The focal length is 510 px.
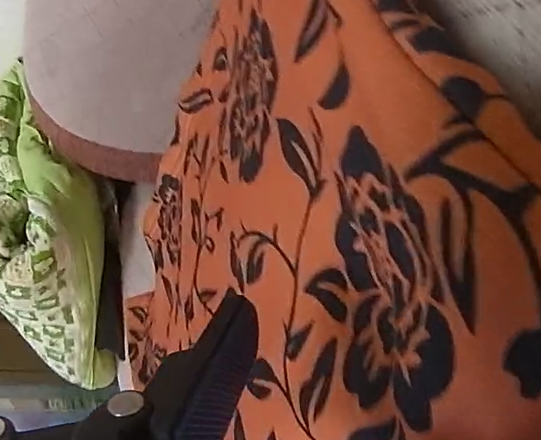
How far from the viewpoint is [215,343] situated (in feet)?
0.337

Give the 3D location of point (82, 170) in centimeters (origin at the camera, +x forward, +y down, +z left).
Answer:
(65.0, -6.0, 25.7)

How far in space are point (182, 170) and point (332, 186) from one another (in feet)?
0.649

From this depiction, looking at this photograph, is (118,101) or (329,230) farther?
(118,101)

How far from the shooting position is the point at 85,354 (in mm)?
799

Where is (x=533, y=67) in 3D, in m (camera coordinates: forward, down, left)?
(0.102, -0.035, -0.060)

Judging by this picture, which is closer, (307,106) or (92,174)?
(307,106)

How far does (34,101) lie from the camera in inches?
23.78

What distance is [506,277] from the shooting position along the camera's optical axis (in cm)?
7.3

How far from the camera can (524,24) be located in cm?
10.4

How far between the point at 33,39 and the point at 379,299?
0.549 meters

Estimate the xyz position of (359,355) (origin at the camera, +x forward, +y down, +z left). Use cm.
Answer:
(13.7, 3.8, -2.4)

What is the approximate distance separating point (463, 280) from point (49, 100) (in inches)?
23.12

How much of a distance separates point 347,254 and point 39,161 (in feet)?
1.955

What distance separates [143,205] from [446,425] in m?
0.625

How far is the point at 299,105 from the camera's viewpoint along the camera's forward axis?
156 millimetres

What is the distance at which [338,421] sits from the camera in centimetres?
14.2

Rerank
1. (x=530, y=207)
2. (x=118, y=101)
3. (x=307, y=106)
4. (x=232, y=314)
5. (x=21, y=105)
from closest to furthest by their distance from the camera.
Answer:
(x=530, y=207), (x=232, y=314), (x=307, y=106), (x=118, y=101), (x=21, y=105)

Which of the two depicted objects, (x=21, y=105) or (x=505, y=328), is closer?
(x=505, y=328)

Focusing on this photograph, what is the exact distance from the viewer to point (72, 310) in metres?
0.694

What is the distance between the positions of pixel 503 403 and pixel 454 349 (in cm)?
1.3

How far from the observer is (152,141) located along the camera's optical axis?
22.79 inches

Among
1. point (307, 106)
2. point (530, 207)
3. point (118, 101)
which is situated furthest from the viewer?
point (118, 101)
